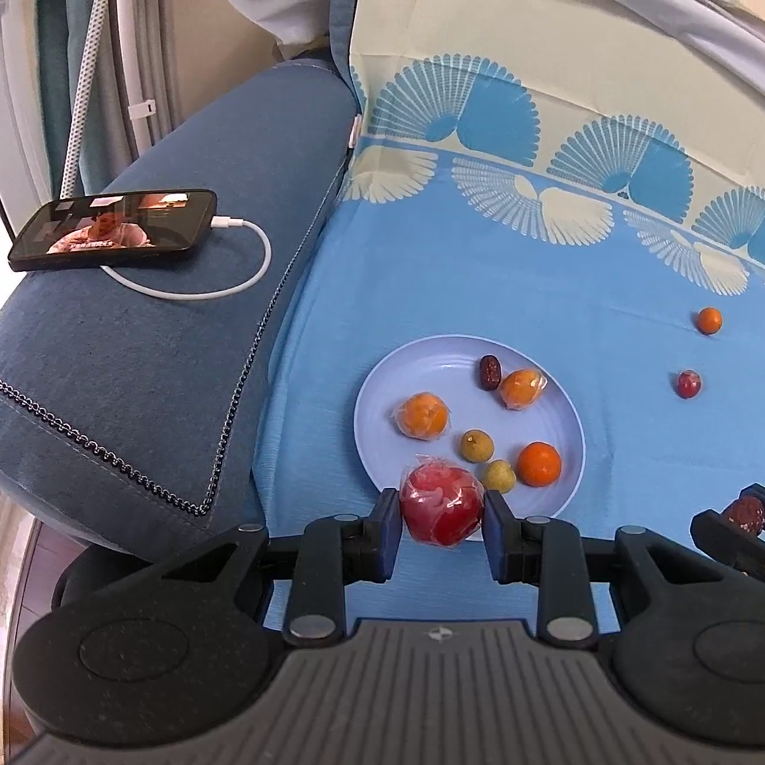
If a robot that mixes up left and right were told to grab the one on the right in this view, which of the small orange fruit at [539, 463] or the phone at [134, 226] would it grab?
A. the phone
B. the small orange fruit
A
As a shutter curtain closes across the frame starting from the left, which is hidden last, the phone at [134, 226] or the red fruit at [442, 498]?
A. the red fruit
B. the phone
A
Suppose a sheet of paper hides the photo's right half. Would most of the small orange fruit at [539, 463] be hidden?
A. yes
B. no
A
